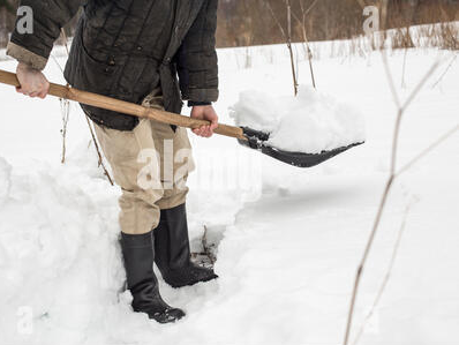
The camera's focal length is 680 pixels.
Q1. How far away from the viewer does the snow shovel at (172,119) sit? Use meters. Just the number.
A1. 2.29

Q2. Estimate how far the beige trousers at (148,169) lies from the metal shovel blade at (288,156) in the physical scene. Use meters. Just the number.
A2. 0.68

Q3. the black rubber boot at (145,278), width
Use meters. Just the number.
A3. 0.10

Q4. Check the length of the black rubber boot at (145,278). Use meters. Just the number.
A4. 0.32

Q5. how long is the thing, the metal shovel blade at (288,156)
Use meters. Just the number.
A5. 0.50

Q6. Which is the more faraway one, the metal shovel blade at (288,156) or the beige trousers at (148,169)?
A6. metal shovel blade

